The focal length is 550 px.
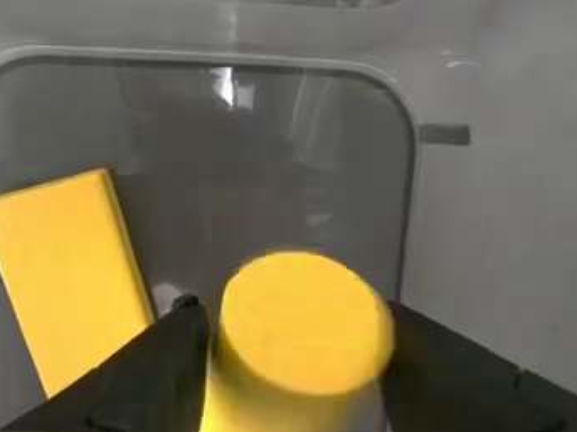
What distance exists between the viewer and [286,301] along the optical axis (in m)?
0.093

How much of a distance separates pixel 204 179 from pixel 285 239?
2.8 centimetres

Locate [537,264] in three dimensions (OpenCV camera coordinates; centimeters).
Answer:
(7.6, 1.5, 17.4)

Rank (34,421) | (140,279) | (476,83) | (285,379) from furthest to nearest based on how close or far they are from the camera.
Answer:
(476,83)
(140,279)
(285,379)
(34,421)

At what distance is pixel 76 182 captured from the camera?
12.1 centimetres

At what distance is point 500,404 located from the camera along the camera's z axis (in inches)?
2.64

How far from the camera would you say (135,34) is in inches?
5.28

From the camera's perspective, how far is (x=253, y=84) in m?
0.143

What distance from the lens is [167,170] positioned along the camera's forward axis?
0.142 m

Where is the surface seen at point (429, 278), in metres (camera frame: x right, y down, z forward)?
(0.042, 0.019, 0.166)

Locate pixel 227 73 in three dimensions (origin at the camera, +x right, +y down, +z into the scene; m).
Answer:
(-0.016, -0.037, 0.141)

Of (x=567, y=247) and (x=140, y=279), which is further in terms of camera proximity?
(x=567, y=247)

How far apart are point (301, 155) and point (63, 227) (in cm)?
6.5

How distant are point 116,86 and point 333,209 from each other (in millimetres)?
67

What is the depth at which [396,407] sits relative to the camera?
9.5 cm

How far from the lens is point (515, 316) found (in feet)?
0.577

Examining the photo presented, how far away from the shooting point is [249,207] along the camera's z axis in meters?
0.149

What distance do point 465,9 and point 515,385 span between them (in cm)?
11.3

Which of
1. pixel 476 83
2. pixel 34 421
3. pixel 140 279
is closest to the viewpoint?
pixel 34 421

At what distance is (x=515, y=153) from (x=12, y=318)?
149 mm

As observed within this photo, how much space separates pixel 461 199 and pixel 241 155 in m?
0.066

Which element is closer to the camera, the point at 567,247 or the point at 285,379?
the point at 285,379

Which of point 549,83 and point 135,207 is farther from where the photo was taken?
point 549,83
